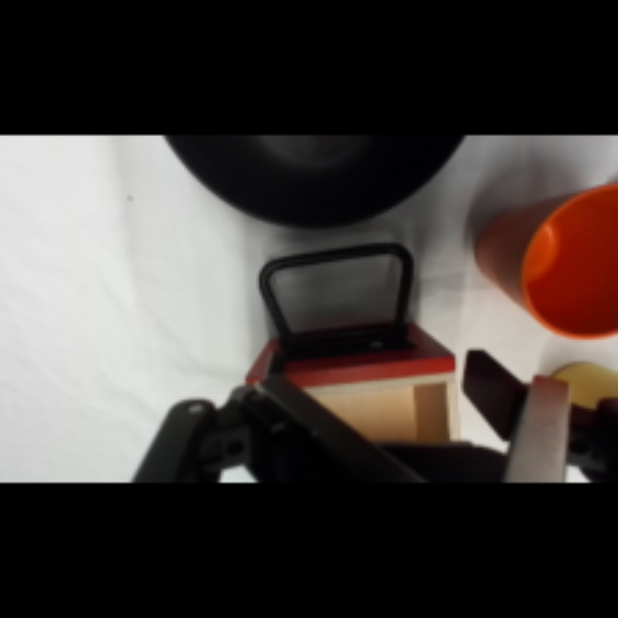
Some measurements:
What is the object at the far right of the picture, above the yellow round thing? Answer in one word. Cup
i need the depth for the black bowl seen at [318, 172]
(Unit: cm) 23.3
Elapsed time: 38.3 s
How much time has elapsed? 38.3 s
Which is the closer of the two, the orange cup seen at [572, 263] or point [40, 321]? orange cup seen at [572, 263]
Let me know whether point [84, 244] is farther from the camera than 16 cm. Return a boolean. True
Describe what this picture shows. A gripper hovers over an open wooden drawer with a red front and a black handle, with a black bowl and an orange cup nearby on a white cloth.
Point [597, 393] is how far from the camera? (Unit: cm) 23.2
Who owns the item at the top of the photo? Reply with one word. Unknown
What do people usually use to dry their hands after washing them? A towel
